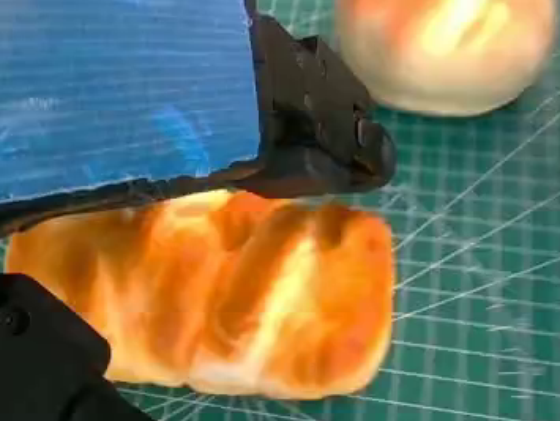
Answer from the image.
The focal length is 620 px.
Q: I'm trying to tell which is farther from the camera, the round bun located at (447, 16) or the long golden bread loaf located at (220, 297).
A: The round bun, it's more distant.
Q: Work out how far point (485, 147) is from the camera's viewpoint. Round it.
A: Estimated at 0.23m.
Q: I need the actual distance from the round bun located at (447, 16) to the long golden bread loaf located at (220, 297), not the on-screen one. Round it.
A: 0.12m
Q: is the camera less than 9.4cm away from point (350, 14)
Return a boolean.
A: false
